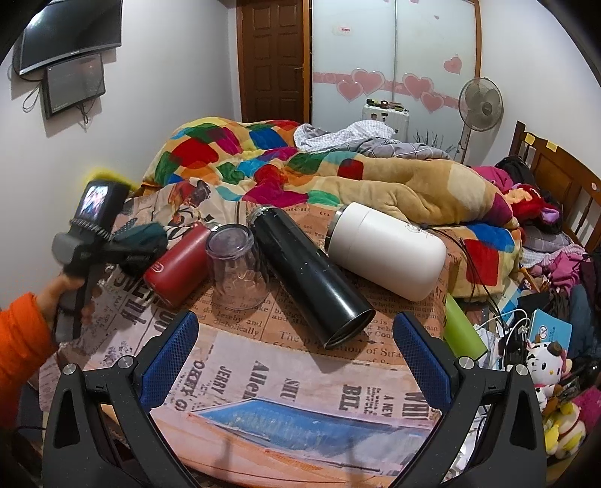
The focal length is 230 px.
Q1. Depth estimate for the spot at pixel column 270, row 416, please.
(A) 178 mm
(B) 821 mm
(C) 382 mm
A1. A

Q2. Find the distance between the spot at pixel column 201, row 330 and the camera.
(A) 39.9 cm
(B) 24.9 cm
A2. B

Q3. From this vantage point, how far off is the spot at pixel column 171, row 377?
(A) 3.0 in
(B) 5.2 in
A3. A

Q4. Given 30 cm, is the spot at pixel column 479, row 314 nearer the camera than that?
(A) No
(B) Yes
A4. A

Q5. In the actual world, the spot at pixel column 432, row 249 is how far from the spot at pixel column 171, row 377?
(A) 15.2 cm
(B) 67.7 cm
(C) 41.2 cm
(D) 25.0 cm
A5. D

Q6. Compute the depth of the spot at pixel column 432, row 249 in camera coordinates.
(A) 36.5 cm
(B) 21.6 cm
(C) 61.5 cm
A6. B

